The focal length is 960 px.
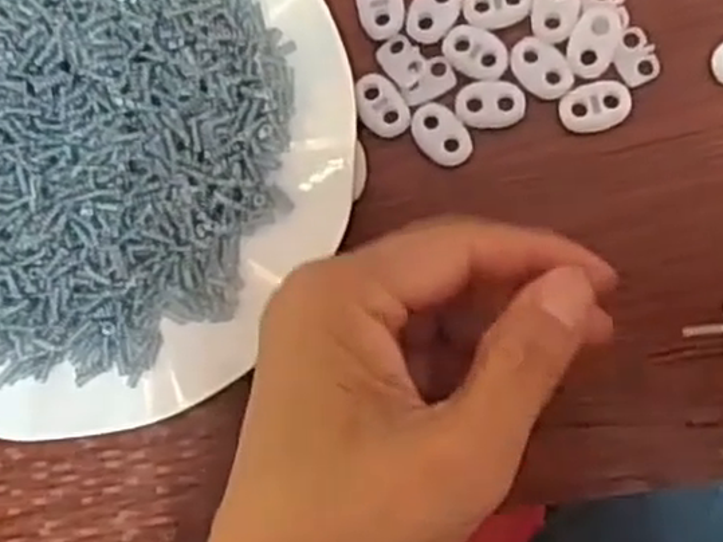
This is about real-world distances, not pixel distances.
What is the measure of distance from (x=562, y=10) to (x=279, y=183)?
0.11 meters

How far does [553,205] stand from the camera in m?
0.31

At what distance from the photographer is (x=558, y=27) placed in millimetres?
313

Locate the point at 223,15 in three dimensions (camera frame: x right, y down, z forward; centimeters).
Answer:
(-4.5, -8.3, 31.1)

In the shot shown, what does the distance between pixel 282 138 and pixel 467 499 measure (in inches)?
5.55

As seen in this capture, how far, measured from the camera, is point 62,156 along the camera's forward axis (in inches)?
12.73

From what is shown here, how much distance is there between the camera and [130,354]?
316 mm

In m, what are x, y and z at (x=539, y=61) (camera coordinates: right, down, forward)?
(0.058, -0.069, 0.314)

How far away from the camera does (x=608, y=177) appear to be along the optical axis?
31.0 cm

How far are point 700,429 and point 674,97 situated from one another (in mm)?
110

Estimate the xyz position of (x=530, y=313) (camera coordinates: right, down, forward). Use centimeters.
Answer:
(4.2, 1.0, 23.7)

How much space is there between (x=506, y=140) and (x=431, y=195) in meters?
0.03

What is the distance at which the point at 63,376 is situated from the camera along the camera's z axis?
314 mm

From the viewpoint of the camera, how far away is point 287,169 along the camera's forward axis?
312mm

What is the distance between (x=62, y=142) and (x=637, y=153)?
0.629 feet

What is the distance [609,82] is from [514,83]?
30mm

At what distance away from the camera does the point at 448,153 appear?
0.32m

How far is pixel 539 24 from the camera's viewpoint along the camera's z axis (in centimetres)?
31.4
